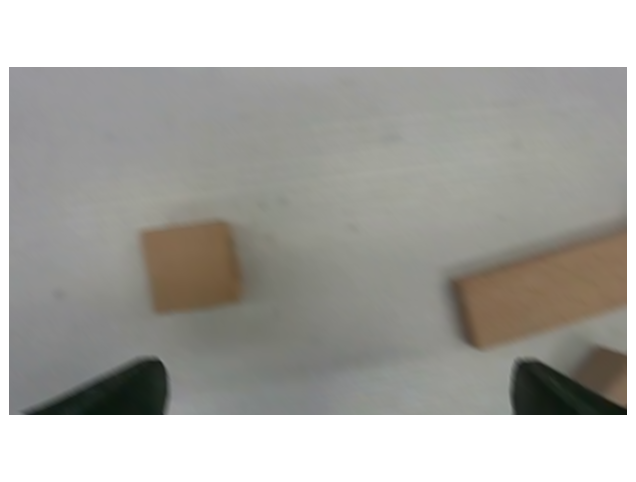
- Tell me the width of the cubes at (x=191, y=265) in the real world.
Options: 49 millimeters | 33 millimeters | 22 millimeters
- 33 millimeters
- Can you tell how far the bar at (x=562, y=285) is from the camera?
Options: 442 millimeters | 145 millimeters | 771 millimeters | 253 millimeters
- 253 millimeters
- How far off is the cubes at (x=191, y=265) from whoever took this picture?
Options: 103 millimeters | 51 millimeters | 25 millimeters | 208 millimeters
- 208 millimeters
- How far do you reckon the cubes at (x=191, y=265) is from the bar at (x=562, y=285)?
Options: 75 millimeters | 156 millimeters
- 156 millimeters
